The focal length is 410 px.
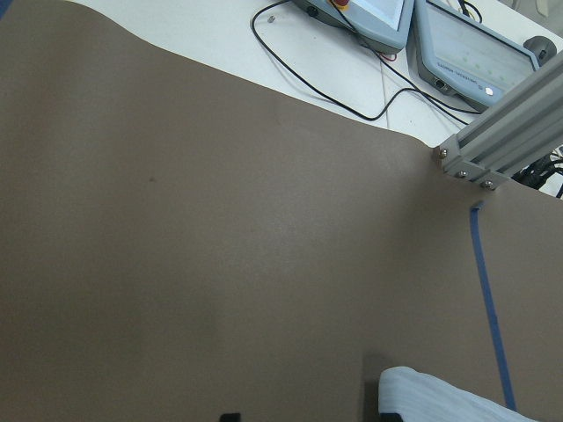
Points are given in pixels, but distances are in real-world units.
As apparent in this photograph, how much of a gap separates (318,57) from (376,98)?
102 mm

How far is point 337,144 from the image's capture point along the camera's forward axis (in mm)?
348

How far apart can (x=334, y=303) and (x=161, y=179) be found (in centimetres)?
14.0

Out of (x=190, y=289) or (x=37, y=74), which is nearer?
(x=190, y=289)

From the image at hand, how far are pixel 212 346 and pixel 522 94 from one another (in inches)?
11.80

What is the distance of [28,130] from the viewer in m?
0.24

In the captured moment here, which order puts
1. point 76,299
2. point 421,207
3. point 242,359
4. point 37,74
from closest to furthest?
1. point 76,299
2. point 242,359
3. point 37,74
4. point 421,207

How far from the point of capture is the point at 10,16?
270 mm

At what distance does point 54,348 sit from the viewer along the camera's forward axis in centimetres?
19.6

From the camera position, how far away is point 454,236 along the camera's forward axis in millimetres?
357

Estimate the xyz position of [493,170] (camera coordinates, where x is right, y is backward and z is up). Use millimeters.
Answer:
(195, -379, 39)

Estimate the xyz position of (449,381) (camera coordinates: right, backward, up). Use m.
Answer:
(0.116, -0.285, -0.117)

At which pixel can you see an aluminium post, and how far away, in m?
(501, 132), 0.336 m

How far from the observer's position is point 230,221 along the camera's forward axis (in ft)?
0.89

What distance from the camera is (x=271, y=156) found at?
0.31 metres

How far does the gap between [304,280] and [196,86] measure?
0.548 feet

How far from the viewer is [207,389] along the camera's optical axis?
21.7 cm

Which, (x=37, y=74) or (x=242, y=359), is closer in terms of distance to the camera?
(x=242, y=359)
